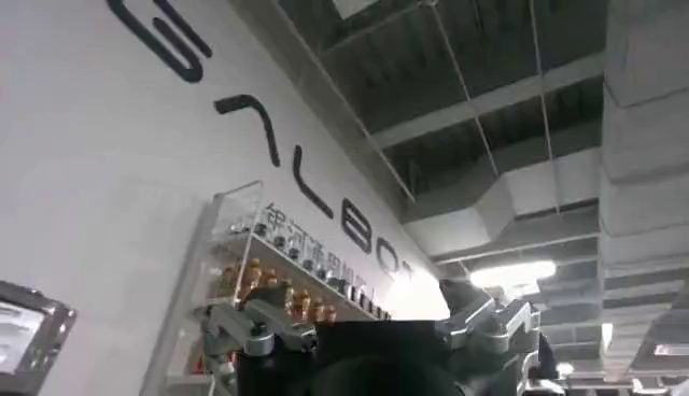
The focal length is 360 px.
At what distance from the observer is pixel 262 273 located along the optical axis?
156.4cm

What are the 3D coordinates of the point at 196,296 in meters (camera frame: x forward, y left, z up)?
(1.360, 0.584, -0.350)

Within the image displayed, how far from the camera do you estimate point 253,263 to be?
4.984 feet

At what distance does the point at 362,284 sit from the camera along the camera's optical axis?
2.712m

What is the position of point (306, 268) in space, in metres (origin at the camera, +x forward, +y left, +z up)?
(1.880, 0.224, -0.333)

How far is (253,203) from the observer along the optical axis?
67.06 inches

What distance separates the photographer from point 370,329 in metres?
0.159

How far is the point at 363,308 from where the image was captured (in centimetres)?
209.7

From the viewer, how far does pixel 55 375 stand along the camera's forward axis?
37.93 inches

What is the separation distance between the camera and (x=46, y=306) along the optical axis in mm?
950

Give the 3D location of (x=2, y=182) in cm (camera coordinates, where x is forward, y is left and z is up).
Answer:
(95.3, 93.3, 6.1)

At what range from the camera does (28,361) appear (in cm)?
89.9
